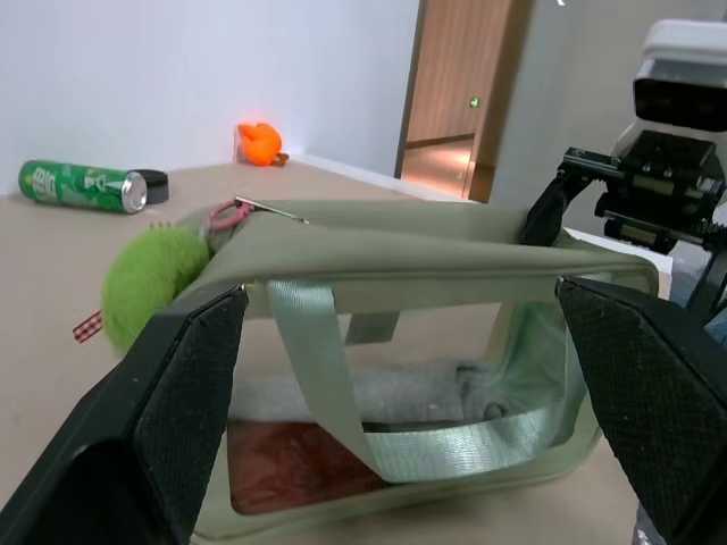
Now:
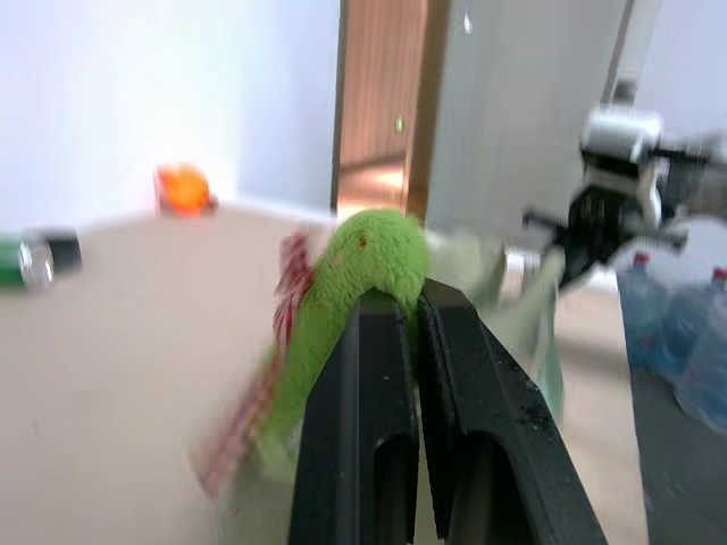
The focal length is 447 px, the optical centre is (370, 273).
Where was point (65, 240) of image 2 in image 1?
[156, 173]
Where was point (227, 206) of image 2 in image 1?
[296, 160]
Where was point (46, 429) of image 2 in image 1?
hidden
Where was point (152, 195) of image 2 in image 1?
[231, 146]
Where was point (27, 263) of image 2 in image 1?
[126, 188]
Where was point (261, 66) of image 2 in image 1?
[341, 32]
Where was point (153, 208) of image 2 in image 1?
[231, 158]
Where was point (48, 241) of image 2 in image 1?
[143, 172]
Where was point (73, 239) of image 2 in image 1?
[163, 173]
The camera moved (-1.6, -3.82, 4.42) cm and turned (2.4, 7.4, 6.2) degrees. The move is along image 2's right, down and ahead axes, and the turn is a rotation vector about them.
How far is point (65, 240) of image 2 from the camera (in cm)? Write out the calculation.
Match in image 1: (156, 173)
Lens distortion: too large to triangulate
Depth by eye: about 53.0 cm
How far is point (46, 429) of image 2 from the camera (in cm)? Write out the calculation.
Match in image 1: hidden, so can't triangulate
Depth by eye: about 29.5 cm
